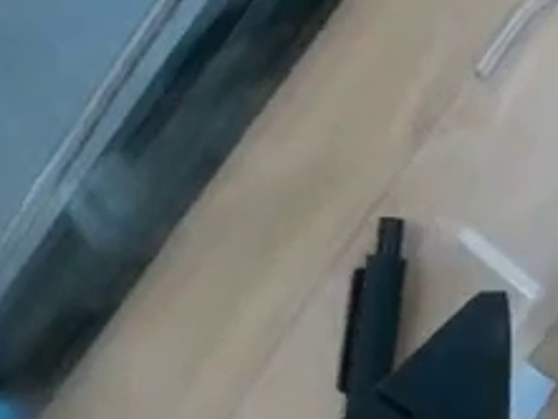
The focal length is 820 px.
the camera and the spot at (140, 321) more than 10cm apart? Yes.
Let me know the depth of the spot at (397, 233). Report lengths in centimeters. 20.2cm.
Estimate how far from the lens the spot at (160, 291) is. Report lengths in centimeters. 24.2cm.
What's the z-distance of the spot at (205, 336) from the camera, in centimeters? 23.1cm.
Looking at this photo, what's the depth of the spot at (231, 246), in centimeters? 23.1cm.
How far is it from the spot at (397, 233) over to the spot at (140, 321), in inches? 3.2in.
